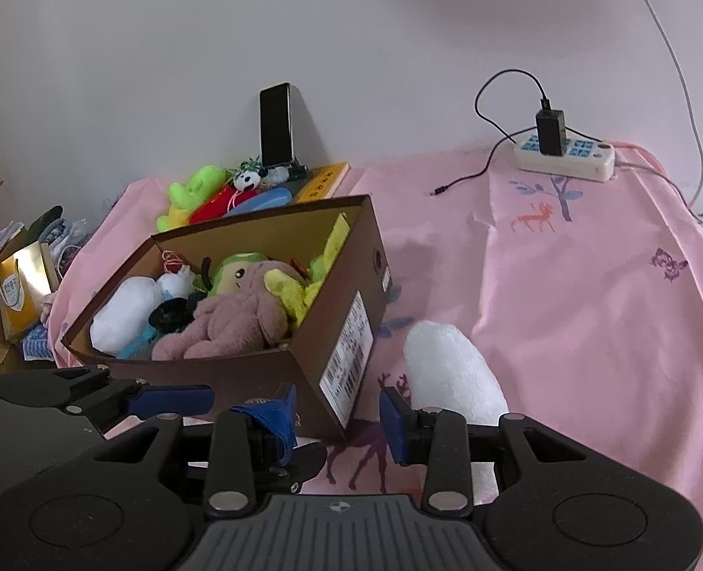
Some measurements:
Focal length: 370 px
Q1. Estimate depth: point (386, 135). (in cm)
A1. Around 68.3 centimetres.

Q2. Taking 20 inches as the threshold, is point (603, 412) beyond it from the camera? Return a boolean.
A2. false

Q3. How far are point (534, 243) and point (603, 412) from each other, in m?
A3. Close to 0.230 metres.

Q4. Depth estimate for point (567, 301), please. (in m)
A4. It's about 0.322 metres away.

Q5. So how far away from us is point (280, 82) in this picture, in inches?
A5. Depth: 25.9 inches.

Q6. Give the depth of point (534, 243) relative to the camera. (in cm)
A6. Estimated at 40.4 centimetres.

